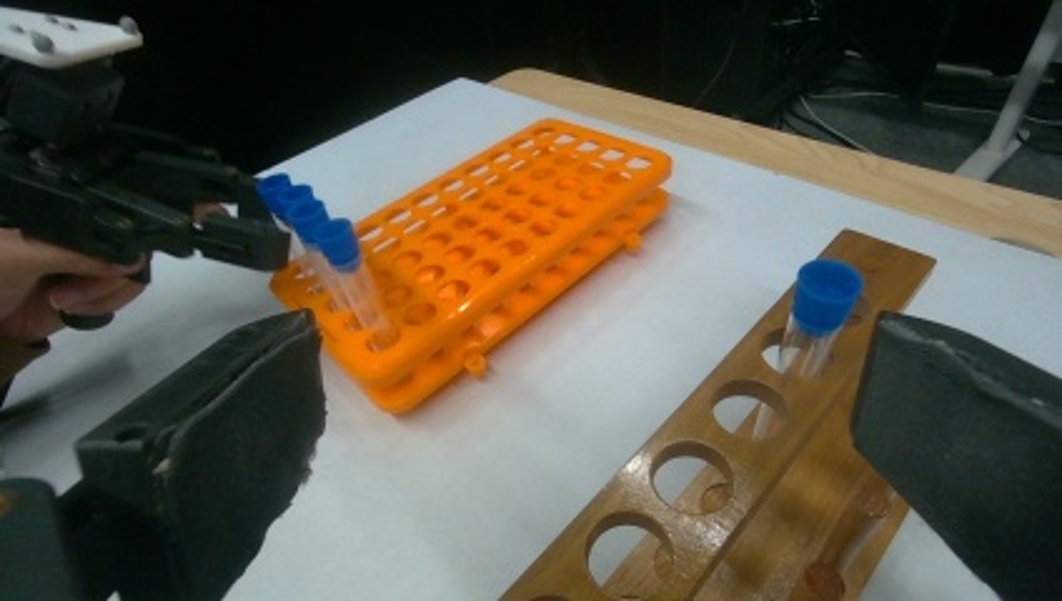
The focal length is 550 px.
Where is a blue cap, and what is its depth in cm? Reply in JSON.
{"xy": [827, 279], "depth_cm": 15.1}
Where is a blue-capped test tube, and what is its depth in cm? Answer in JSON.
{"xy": [336, 241], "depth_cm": 22.0}
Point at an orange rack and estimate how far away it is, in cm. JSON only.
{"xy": [482, 244], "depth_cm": 31.5}
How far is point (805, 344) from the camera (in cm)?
16.2
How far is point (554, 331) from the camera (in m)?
0.32
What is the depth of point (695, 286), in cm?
33.4
